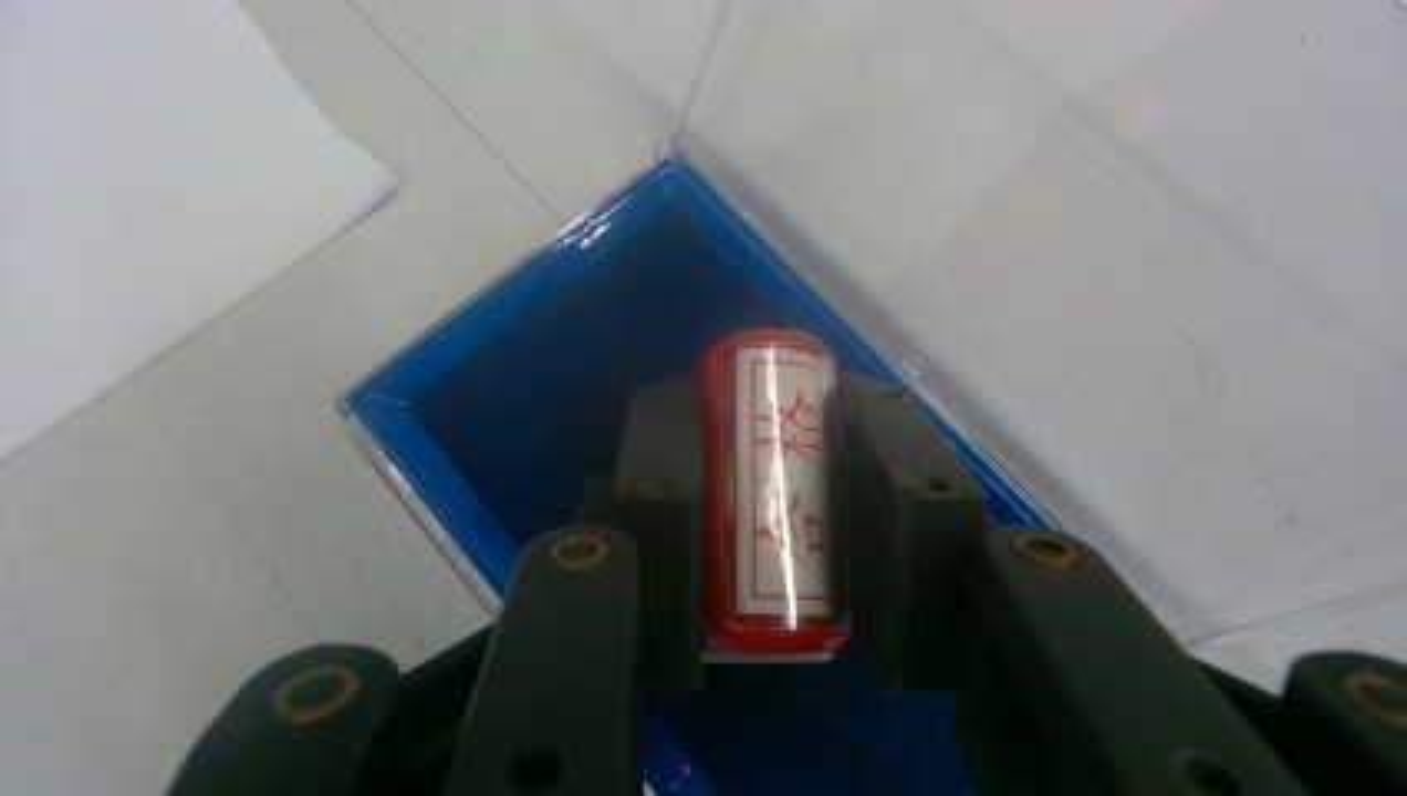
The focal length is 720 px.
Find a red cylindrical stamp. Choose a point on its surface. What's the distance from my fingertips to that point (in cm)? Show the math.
Where the fingertips would meet: pixel (759, 439), depth ≈ 11.2 cm
Red cylindrical stamp: pixel (768, 426), depth ≈ 9.1 cm
Forward = object depth − fingertip depth = 9.1 − 11.2 = -2.1 cm
Right of the fingertips ≈ -0.1 cm
Down from the fingertips ≈ -0.3 cm
Straight-line distance = √(forward² + right² + down²) = √((-2.1)² + (-0.1)² + (-0.3)²) = 2.1 cm
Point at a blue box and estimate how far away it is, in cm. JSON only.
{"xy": [486, 416], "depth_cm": 13.5}
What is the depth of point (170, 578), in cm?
13.9
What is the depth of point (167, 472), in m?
0.144
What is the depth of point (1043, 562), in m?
0.068
